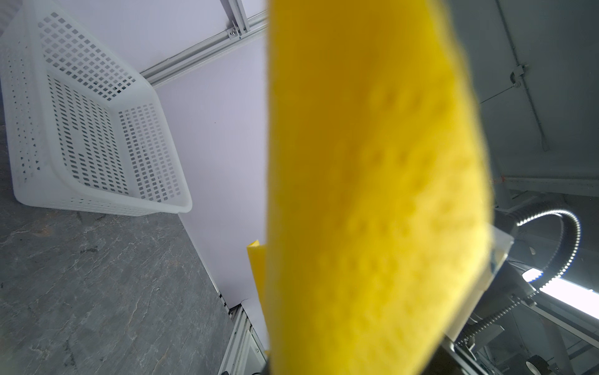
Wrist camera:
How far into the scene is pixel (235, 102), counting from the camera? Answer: Around 65.9 cm
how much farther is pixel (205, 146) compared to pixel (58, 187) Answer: Around 41.1 cm
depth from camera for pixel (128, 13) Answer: Around 46.0 cm
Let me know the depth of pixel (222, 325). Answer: Around 57.5 cm
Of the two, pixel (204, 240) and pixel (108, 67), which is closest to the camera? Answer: Pixel (108, 67)
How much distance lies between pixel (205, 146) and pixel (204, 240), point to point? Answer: Around 28.0 cm
